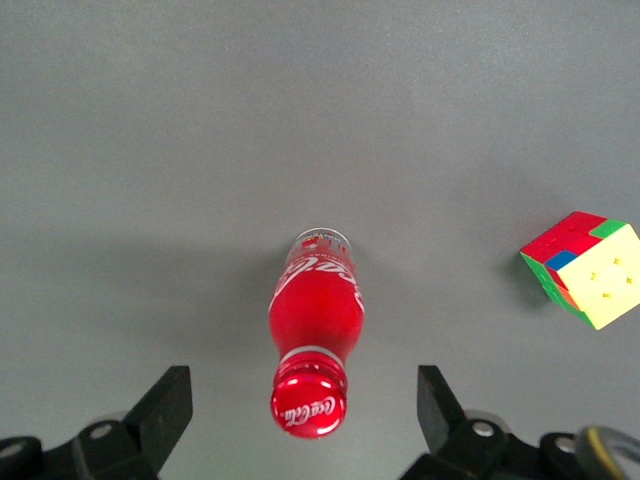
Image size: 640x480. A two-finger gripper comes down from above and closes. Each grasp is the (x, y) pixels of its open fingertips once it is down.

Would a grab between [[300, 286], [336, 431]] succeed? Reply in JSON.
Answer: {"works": true}

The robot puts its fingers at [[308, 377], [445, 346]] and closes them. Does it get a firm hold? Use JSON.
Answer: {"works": false, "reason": "finger_hits_object"}

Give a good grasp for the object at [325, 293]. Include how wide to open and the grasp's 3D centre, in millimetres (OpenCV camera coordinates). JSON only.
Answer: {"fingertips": [[250, 342], [368, 342]], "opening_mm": 52, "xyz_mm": [-7, 45, 170]}

